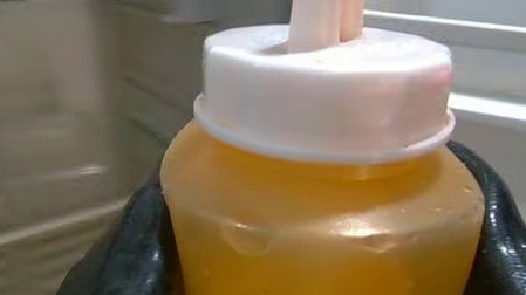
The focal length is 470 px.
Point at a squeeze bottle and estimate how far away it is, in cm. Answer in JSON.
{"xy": [327, 212], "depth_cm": 5.8}
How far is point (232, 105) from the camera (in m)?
0.062
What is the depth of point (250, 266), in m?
0.059
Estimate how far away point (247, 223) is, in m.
0.058
